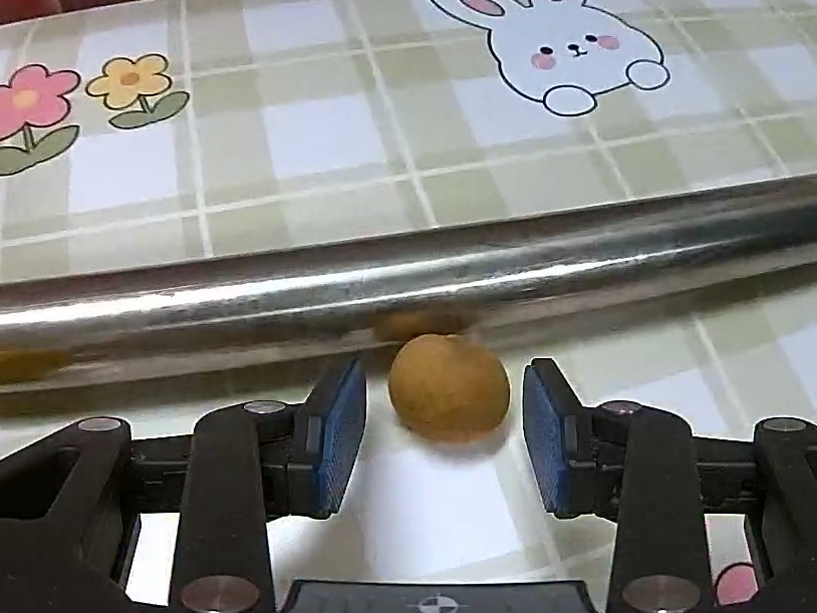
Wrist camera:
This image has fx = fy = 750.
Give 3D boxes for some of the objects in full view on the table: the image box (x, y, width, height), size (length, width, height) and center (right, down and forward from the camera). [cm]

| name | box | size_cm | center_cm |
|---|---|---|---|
| brown ball | [388, 334, 122, 108] | [2.6, 1.7, 2.4] | [0.8, 2.1, 16.4] |

